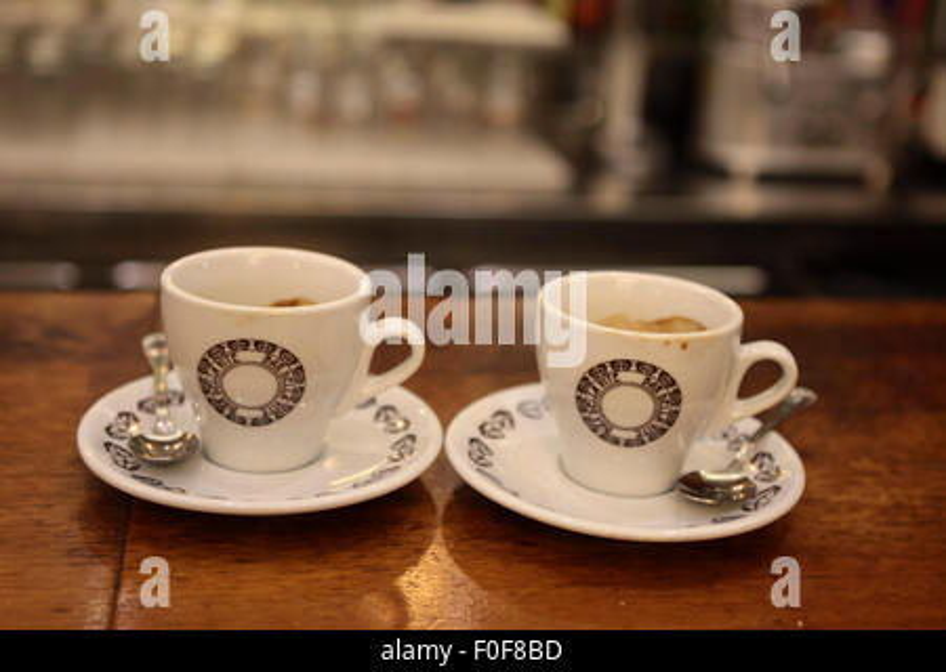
(1) Can you tell how far the cup rim at column 650, row 334 is from the camera? Tell me briefly.
Solution: Looks like 54.5 centimeters.
(2) Estimate the distance from the camera to the white espresso cup at column 274, row 349. Answer in a sentence.
Solution: The camera is 55.0 centimeters from the white espresso cup at column 274, row 349.
(3) Is the white saucer at column 213, row 488 in excess of 70 centimeters from the lens? Answer yes or no.
Solution: No
